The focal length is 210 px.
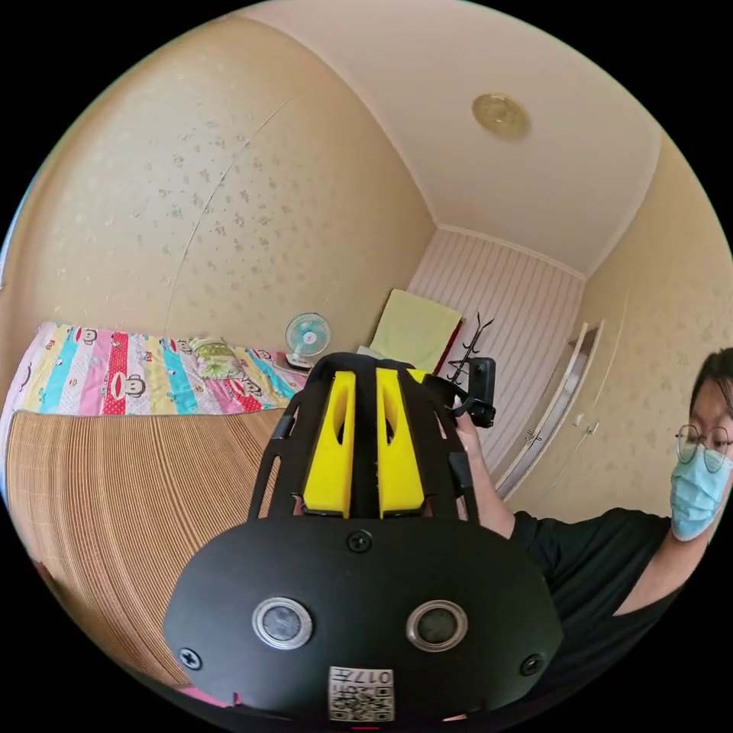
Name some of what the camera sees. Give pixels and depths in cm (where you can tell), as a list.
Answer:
- patterned sheet [146, 378]
- small fan [308, 336]: 187.9 cm

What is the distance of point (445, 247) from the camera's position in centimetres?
281.0

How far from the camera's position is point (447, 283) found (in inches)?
110.62

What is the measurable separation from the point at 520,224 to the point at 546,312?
1.16m

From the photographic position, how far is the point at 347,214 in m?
1.84

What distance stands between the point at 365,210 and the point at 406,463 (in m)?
2.60

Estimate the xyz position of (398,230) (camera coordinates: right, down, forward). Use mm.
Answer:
(356, -1844, 2426)

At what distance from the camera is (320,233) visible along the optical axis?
1.77 meters

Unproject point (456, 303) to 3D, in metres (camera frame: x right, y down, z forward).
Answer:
(1.175, -0.966, 2.744)

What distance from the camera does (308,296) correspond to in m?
2.04

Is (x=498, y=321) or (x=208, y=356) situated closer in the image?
(x=208, y=356)

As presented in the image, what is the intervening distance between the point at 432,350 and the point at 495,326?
0.91 metres

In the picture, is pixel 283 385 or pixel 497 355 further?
pixel 497 355

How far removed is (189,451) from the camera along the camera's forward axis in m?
0.62

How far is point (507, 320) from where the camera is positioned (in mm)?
2432

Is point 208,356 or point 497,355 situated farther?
point 497,355

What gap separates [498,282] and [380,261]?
161.6 cm

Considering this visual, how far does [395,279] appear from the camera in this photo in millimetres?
2841
